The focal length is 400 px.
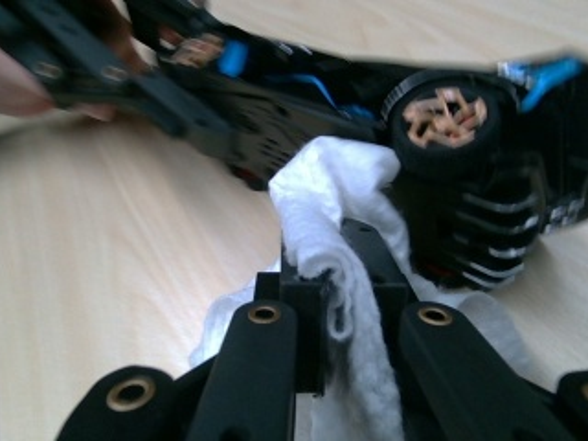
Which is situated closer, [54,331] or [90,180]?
[54,331]

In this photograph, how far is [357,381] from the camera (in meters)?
0.07

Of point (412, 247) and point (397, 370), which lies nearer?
point (397, 370)

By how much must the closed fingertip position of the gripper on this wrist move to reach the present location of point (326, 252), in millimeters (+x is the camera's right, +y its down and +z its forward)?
(0, 0, -36)

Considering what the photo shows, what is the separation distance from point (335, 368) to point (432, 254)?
0.127 ft

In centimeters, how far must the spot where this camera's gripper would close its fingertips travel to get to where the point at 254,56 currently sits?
6.5

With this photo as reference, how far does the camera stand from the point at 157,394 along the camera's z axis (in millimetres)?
54

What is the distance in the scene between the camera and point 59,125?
0.28 metres

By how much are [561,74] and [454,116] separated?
0.03m

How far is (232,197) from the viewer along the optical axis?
18.5 centimetres

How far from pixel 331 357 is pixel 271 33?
0.785ft

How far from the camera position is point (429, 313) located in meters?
0.07

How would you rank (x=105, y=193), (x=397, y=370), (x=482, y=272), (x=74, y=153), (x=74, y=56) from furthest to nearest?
(x=74, y=153) → (x=105, y=193) → (x=74, y=56) → (x=482, y=272) → (x=397, y=370)

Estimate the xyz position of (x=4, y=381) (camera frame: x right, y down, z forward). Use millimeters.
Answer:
(-120, 67, 162)

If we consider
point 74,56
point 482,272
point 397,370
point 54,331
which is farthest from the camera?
point 54,331

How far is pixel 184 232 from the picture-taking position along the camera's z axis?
181 mm

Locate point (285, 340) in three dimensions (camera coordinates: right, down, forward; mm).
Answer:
(-1, 19, 62)

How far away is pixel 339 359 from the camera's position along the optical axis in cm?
7.5

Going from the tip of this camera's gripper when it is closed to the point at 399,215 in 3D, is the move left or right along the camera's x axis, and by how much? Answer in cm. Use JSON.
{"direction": "right", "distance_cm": 1.8}

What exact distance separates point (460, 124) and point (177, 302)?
12.2 centimetres

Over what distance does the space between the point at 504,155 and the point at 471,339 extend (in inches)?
1.85

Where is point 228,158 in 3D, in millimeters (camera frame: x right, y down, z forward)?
(-26, -25, 161)

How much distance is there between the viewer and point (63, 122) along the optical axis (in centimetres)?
28.0

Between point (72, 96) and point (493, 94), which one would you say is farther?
point (72, 96)

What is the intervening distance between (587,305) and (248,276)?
0.11 meters

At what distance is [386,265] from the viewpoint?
0.08m

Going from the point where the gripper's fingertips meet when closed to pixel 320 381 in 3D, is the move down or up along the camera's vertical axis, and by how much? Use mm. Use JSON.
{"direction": "down", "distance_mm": 24}
